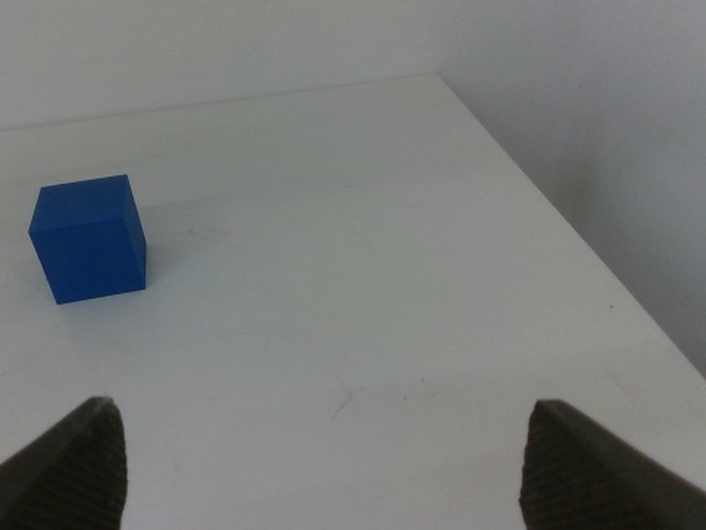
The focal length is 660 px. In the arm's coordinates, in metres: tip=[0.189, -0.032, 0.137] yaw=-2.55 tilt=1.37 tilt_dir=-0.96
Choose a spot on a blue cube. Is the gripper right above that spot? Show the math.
Blue cube: pixel (88, 240)
Going straight down, the gripper lands: below the image
Gap right in the image ≈ -0.125 m
Gap up in the image ≈ 0.231 m
Image right, in the arm's axes = (cos(yaw), sin(yaw)) = (cos(-2.55), sin(-2.55)) = (-0.830, -0.558)
Image up, in the arm's axes = (-sin(yaw), cos(yaw)) = (0.558, -0.830)
Move = gap right * image right + gap up * image up = -0.125 * (-0.830, -0.558) + 0.231 * (0.558, -0.830) = (0.233, -0.122) m
Goal = tip + move = (0.189, -0.032) + (0.233, -0.122) = (0.422, -0.154) m
Length of the move = sqrt(0.233^2 + (-0.122)^2) = 0.263 m
Lined up (within 0.02 m)? 0.263 >= 0.02, so no
